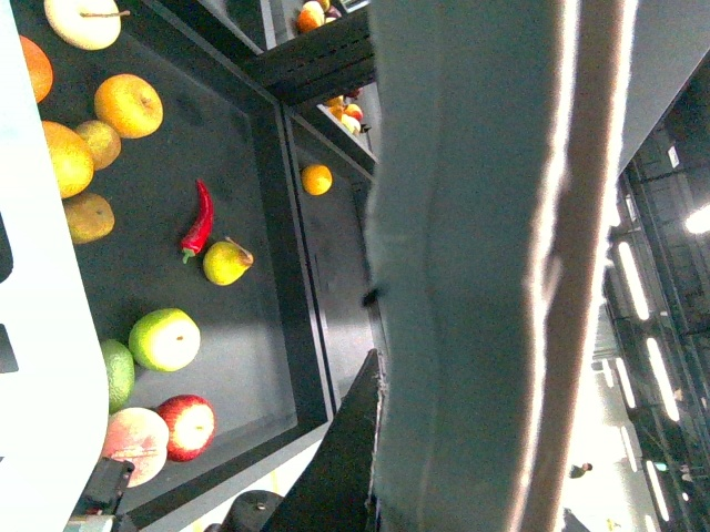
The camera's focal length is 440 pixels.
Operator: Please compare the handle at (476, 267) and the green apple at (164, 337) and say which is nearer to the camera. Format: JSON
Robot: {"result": "handle"}
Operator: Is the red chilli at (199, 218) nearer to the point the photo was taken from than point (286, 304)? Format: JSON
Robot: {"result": true}
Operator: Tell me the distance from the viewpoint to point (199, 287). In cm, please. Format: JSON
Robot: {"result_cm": 67.5}
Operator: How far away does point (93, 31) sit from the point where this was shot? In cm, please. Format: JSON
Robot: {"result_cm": 54.8}
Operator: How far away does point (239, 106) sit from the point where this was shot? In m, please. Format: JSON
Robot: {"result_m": 0.893}
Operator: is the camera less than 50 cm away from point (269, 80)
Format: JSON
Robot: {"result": false}
